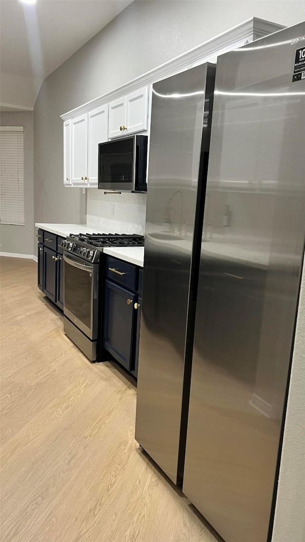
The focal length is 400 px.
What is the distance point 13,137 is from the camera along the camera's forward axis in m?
7.48

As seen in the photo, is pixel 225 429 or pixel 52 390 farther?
pixel 52 390

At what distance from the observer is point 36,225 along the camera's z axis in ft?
15.9

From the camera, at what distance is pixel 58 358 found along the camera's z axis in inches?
128

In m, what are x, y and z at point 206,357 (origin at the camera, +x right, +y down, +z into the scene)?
(0.21, 0.33, 1.52)

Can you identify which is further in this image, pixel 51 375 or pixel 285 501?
pixel 51 375

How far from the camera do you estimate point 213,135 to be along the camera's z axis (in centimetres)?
144

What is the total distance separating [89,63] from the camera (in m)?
4.94

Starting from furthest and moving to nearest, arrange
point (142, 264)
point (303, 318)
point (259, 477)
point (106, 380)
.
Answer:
point (106, 380) → point (142, 264) → point (259, 477) → point (303, 318)

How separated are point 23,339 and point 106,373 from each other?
1.05 m

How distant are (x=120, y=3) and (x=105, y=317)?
3127 millimetres

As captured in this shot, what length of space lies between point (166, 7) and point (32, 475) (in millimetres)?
3576

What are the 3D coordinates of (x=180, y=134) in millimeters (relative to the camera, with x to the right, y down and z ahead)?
(118, -568, 1645)

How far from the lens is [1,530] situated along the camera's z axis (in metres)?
1.57

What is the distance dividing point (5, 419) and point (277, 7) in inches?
112

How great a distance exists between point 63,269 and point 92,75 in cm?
260

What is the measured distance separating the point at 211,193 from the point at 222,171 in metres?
0.09

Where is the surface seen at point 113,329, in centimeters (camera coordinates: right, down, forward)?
(-29, 43, 291)

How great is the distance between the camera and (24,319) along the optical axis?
4.17 metres

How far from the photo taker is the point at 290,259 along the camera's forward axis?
1157 millimetres

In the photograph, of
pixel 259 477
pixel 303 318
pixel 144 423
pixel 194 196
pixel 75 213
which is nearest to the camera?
pixel 303 318

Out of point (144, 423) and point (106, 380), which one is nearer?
point (144, 423)

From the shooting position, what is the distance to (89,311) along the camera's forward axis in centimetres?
311
